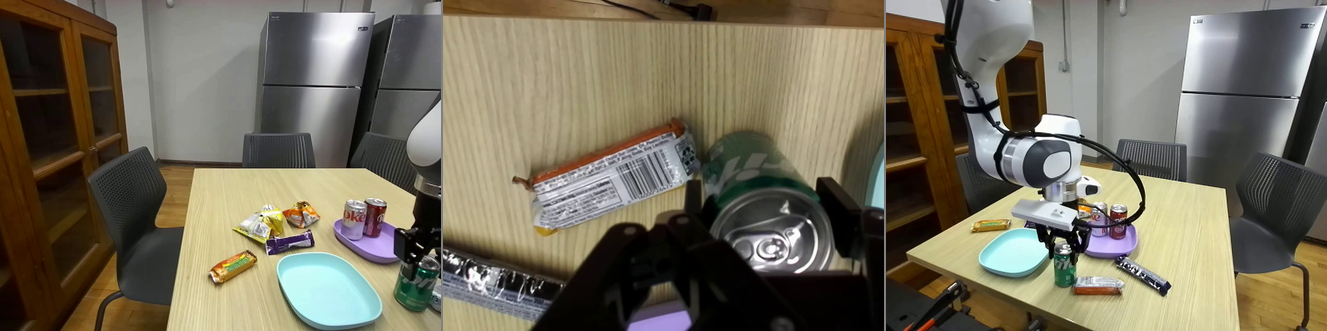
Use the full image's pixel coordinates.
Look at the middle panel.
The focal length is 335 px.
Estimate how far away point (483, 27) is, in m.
0.211
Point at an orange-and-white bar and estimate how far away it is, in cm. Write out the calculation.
Pixel: (577, 198)
Edges: (599, 150), (620, 207)
Apparent span = sqrt((620 - 599)^2 + (207 - 150)^2) = 61 px
Physical span ≈ 3.9 cm
Distance = focal length * physical span / apparent span = 335 * 3.9 / 61 = 21.4 cm
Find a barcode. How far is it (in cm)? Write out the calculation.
Pixel: (647, 174)
Edges: (625, 184), (670, 166)
Apparent span = sqrt((670 - 625)^2 + (184 - 166)^2) = 48 px
Physical span ≈ 3.1 cm
Distance = focal length * physical span / apparent span = 335 * 3.1 / 48 = 21.6 cm
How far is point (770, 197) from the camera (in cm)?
13.8
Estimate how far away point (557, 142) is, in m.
0.232
